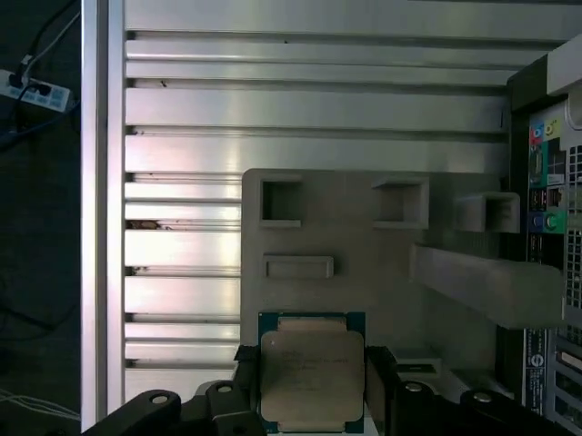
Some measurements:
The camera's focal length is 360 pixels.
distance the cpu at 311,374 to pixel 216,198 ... 19.3 centimetres
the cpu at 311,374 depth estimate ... 14.2 centimetres
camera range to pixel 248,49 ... 30.0 centimetres
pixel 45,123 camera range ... 107.4 centimetres
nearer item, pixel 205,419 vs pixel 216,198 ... pixel 205,419
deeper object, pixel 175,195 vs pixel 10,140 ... pixel 10,140
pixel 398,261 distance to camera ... 30.0 centimetres
